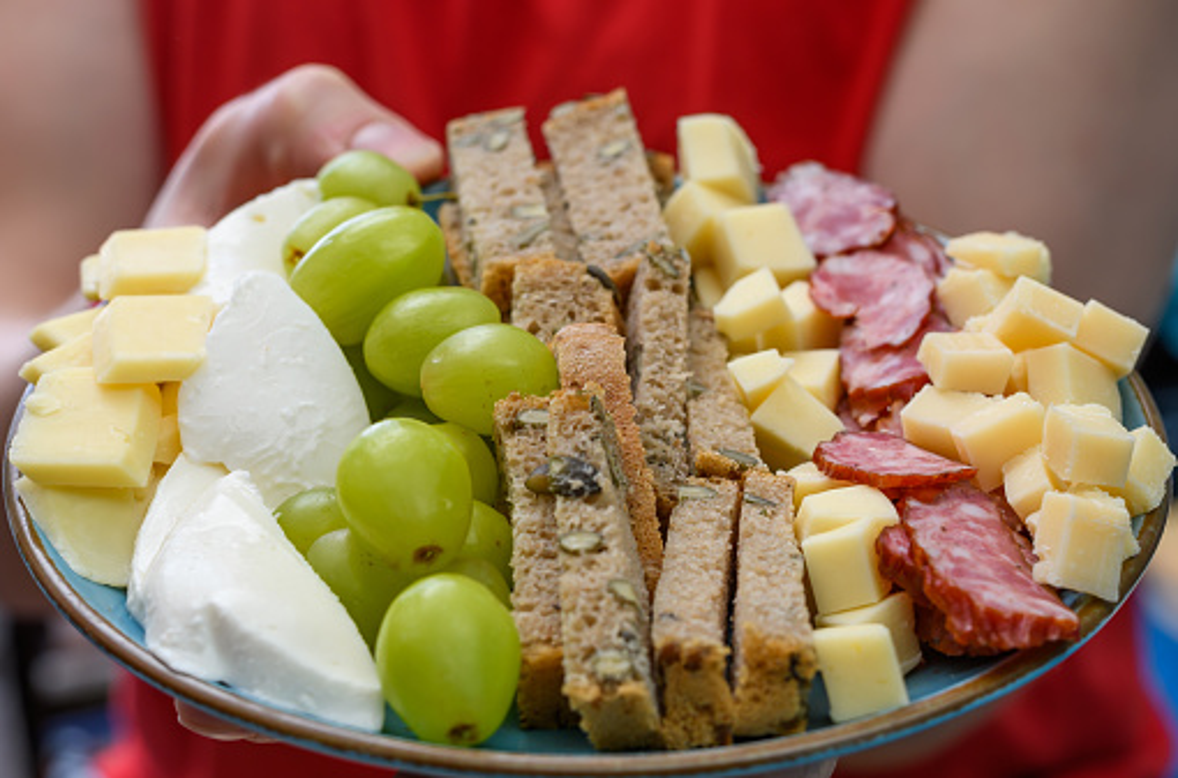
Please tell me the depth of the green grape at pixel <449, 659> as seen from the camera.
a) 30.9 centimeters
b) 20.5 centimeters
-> a
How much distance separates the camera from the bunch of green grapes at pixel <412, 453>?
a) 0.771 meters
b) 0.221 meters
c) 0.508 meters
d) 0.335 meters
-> d
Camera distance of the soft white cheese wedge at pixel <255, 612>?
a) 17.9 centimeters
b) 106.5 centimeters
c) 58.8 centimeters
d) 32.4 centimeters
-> d
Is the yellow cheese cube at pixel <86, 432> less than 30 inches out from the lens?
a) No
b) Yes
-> b
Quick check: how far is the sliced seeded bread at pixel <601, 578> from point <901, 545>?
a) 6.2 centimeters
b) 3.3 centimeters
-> a
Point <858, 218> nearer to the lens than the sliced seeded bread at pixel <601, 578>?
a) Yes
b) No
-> b
